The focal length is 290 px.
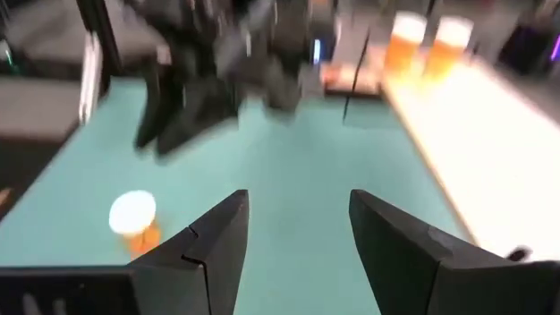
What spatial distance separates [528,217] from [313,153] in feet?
1.01

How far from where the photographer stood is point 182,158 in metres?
0.47

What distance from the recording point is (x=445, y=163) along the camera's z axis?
0.30 m

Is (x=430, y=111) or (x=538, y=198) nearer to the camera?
(x=538, y=198)

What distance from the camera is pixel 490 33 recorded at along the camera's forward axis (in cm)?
326.6

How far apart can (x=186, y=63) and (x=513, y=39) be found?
11.287 feet

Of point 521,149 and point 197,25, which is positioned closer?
point 197,25

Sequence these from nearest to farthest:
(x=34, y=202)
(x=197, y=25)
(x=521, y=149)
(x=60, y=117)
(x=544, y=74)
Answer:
(x=197, y=25), (x=521, y=149), (x=34, y=202), (x=60, y=117), (x=544, y=74)

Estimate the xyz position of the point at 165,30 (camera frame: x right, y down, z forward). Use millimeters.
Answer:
(-95, -105, 241)

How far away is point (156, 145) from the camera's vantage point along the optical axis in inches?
10.26

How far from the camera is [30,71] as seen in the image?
60.8 cm

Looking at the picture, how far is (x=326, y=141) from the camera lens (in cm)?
53.8

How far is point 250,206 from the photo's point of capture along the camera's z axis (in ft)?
1.37

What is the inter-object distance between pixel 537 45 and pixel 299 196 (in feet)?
10.52

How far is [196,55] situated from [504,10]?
462.0 centimetres

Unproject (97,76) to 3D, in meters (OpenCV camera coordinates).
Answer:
(-0.349, -0.154, 0.552)

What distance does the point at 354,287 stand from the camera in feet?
1.13

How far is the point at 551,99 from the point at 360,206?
3.36 meters

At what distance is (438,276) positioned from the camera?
6.1 centimetres

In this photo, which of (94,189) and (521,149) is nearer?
(521,149)

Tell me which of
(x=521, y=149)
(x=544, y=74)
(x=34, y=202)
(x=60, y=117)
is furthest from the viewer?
(x=544, y=74)

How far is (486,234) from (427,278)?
21.9 cm

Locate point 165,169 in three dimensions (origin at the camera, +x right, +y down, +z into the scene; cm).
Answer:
(-17.8, 1.9, 45.3)
